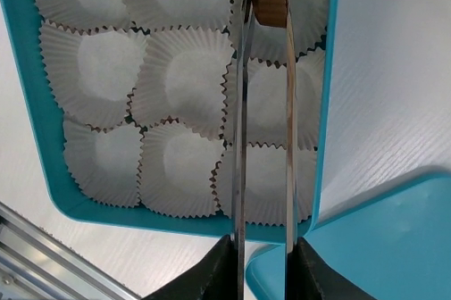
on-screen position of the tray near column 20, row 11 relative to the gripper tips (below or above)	above
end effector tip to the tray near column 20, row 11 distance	0.20 metres
